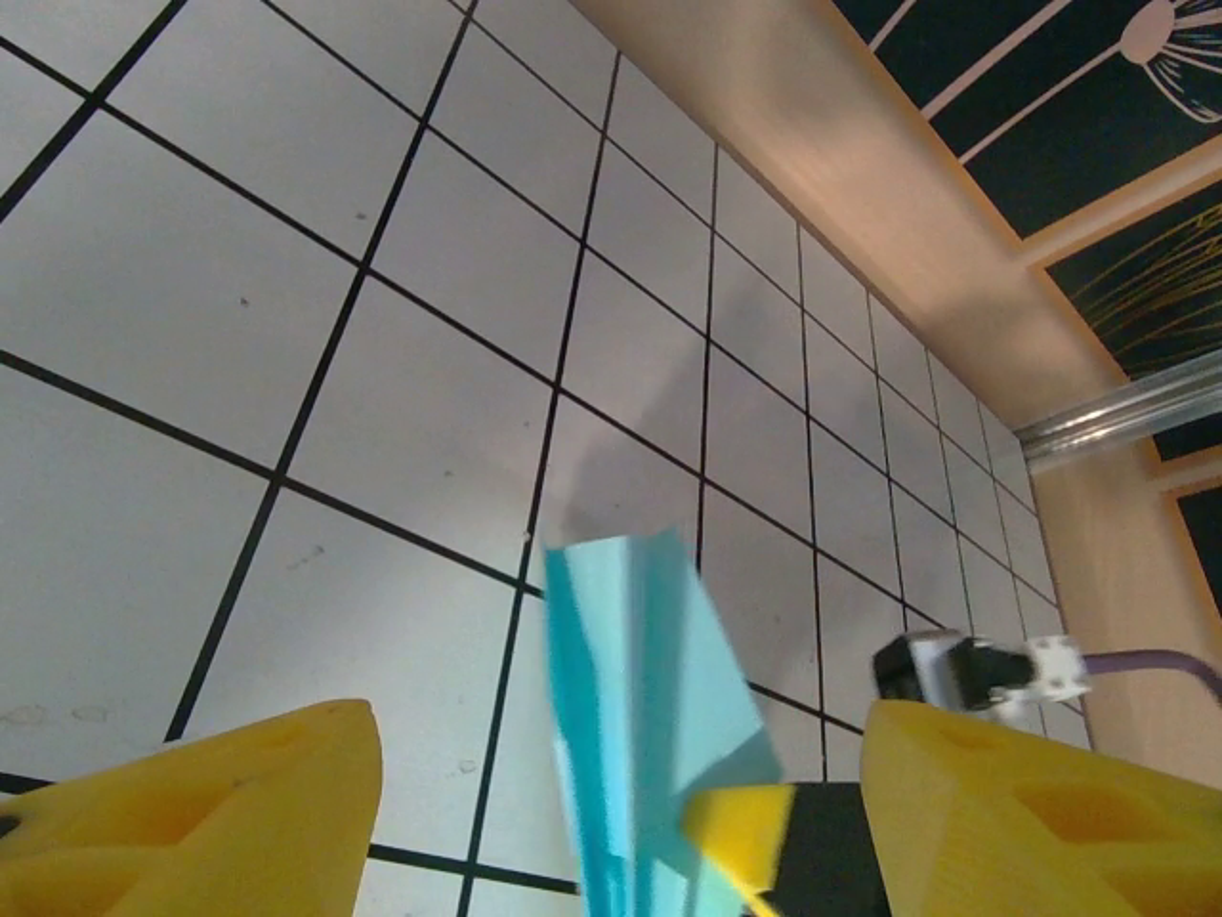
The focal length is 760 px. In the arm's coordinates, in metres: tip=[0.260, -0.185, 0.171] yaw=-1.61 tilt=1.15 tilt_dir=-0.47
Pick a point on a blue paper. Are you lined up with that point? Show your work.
Blue paper: at (659, 725)
Spot straight below the gripper: (190, 814)
Gap right in the picture ≈ 0.136 m
Gap up in the picture ≈ 0.035 m
Picture right, in the arm's axes = (cos(yaw), sin(yaw)) = (cos(-1.61), sin(-1.61)) = (-0.039, -0.999)
Picture up, in the arm's axes = (-sin(yaw), cos(yaw)) = (0.999, -0.039)
Move = gap right * picture right + gap up * picture up = 0.136 * (-0.039, -0.999) + 0.035 * (0.999, -0.039) = (0.030, -0.137) m
Goal = tip + move = (0.260, -0.185) + (0.030, -0.137) = (0.290, -0.322) m
Length of the move = sqrt(0.030^2 + (-0.137)^2) = 0.140 m
Lined up (within 0.02 m)? 0.140 >= 0.02, so no
